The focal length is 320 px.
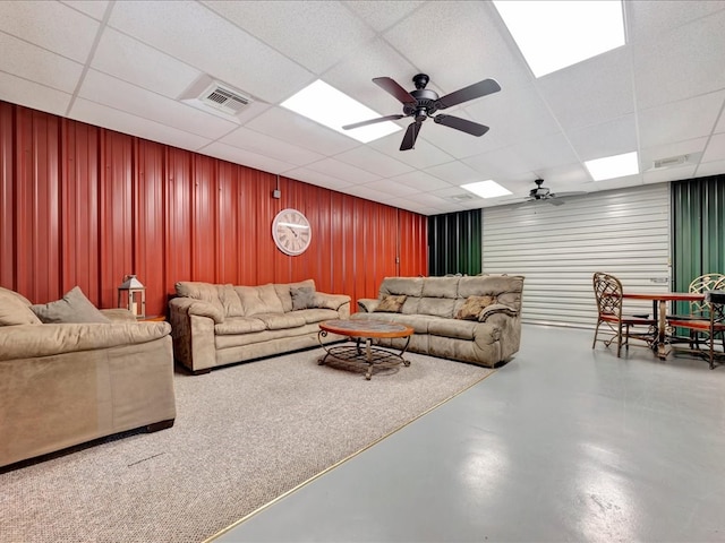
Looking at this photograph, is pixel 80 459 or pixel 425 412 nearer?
pixel 80 459

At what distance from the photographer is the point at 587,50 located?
7.70 feet

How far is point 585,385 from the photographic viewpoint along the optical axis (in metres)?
3.15

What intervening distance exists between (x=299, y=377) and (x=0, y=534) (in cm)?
222

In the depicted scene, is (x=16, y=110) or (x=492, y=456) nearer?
(x=492, y=456)

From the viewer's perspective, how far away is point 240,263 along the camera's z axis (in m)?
4.94

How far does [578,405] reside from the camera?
2.66 meters

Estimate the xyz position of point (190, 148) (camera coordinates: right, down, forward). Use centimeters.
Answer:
(-229, -164, 429)

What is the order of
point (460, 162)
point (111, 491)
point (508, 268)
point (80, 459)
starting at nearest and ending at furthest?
point (111, 491) < point (80, 459) < point (460, 162) < point (508, 268)

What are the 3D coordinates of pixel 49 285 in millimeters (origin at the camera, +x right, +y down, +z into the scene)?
(-3225, 146, 3309)

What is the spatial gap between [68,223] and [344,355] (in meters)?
3.40

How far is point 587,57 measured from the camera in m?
2.41

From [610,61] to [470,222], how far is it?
588 cm

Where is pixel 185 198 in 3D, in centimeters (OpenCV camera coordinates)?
(-240, -99, 435)

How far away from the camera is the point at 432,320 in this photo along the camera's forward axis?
4.28 meters

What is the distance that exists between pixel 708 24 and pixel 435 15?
1.79 metres

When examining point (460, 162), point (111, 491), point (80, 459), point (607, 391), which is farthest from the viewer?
point (460, 162)

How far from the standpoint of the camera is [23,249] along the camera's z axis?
3.17m

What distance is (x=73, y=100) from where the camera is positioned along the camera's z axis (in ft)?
9.98

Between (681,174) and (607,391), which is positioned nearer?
(607,391)

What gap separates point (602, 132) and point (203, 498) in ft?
16.2

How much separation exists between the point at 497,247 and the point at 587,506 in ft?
22.9

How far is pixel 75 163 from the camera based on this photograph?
137 inches
